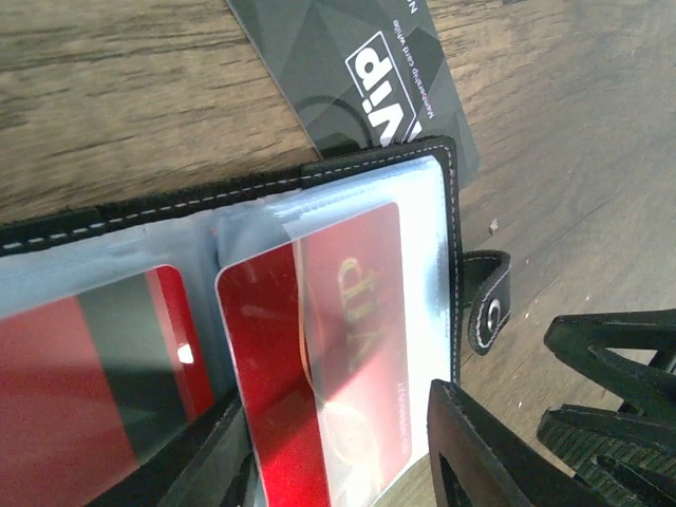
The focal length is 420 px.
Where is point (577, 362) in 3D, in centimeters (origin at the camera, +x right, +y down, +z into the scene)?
(8.7, 3.9, 15.3)

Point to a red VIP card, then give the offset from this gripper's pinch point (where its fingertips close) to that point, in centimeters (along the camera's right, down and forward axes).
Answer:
(317, 349), offset (-0.6, -1.4, -0.1)

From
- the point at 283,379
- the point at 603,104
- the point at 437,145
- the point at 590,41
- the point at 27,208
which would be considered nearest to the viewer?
the point at 27,208

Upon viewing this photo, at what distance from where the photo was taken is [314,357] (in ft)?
0.309

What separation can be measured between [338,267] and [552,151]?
0.434 ft

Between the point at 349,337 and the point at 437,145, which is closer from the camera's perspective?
the point at 349,337

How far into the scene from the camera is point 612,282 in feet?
0.851

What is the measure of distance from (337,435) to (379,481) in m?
0.029

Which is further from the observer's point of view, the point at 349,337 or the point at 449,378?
the point at 449,378

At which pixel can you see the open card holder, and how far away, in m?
(211, 199), 0.083 m

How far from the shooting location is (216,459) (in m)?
0.068

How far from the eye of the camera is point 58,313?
64 millimetres

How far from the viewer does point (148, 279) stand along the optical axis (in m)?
0.072

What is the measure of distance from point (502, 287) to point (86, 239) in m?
0.107

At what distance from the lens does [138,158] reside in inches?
3.04

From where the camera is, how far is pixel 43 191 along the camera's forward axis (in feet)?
0.226

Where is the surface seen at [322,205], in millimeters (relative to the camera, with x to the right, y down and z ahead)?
(-4, -11, 90)

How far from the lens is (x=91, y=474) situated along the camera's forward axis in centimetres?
7.3

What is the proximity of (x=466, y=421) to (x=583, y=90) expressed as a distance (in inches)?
6.90
